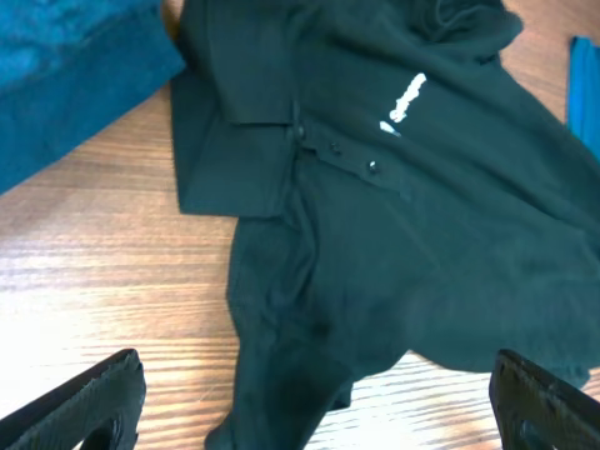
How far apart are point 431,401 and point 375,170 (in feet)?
0.743

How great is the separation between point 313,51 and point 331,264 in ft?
0.590

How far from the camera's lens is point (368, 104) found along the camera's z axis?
36.2cm

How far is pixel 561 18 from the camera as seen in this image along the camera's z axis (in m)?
0.495

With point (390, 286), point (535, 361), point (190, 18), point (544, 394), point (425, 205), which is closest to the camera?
point (544, 394)

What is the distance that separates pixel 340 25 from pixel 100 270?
0.272m

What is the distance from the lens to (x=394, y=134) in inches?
14.66

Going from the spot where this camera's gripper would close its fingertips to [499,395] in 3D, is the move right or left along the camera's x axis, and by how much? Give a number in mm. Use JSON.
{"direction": "right", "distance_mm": 41}

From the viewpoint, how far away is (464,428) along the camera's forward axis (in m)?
0.394

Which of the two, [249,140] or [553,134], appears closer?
[249,140]

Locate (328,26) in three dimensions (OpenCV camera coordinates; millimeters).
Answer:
(24, -169, 344)

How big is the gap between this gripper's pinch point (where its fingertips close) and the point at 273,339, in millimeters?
217

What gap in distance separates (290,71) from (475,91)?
8.40 inches

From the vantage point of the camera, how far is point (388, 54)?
36.7cm

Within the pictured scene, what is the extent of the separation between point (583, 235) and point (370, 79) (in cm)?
34.5

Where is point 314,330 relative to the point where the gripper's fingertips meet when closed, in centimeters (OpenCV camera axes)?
(0.7, 4.7, 21.7)

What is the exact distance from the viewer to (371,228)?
0.357 metres

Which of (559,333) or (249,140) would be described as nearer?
(249,140)

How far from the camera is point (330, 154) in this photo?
1.117 ft

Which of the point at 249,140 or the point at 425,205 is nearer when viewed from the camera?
the point at 249,140

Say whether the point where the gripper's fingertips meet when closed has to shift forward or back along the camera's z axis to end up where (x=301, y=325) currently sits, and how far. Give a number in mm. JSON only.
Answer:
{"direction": "forward", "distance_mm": 216}

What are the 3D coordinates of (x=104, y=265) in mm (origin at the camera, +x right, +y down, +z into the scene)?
(-129, 27, 275)

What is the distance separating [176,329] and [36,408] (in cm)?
23.2

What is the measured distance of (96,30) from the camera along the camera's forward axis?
0.555ft

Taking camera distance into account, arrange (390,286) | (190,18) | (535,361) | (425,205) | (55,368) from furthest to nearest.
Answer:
(535,361) > (425,205) > (390,286) > (190,18) > (55,368)

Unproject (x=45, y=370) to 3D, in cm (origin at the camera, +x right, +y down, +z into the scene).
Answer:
(-15.8, 9.1, 25.9)

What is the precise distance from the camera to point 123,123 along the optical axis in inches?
11.17
